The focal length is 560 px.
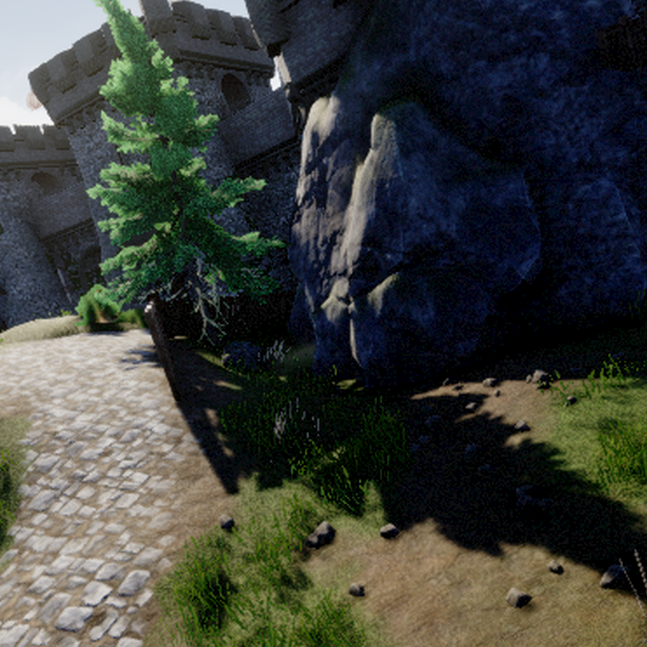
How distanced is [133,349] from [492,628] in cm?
1317

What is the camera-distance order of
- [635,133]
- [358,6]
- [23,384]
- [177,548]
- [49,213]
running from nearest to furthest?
[177,548]
[635,133]
[23,384]
[358,6]
[49,213]

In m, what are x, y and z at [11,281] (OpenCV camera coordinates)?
(-23.12, -3.18, 41.64)

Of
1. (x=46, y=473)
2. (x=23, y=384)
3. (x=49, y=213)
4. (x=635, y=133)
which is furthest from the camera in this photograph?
(x=49, y=213)

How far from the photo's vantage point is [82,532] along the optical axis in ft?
27.5

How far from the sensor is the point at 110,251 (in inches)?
1394

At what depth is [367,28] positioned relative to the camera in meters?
15.3

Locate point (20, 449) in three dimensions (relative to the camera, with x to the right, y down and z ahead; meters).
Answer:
(-5.88, 2.41, 10.98)

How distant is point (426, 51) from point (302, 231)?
18.8ft

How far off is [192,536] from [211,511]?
22.0 inches

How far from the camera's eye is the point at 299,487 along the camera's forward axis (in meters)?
8.63

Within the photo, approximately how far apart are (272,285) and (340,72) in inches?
265

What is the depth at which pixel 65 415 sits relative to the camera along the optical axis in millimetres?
11937

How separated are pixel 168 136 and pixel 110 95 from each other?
78.1 inches

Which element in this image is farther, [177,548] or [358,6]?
[358,6]

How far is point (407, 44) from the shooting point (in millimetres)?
14262

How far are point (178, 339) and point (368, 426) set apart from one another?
28.9 feet

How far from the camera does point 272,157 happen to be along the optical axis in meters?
30.7

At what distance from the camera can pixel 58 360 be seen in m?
15.7

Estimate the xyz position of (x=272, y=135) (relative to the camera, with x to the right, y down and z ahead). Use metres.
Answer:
(-2.70, -10.18, 29.77)

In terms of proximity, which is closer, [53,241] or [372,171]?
[372,171]

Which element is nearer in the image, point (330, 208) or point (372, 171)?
point (372, 171)

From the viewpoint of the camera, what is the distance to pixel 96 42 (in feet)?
103
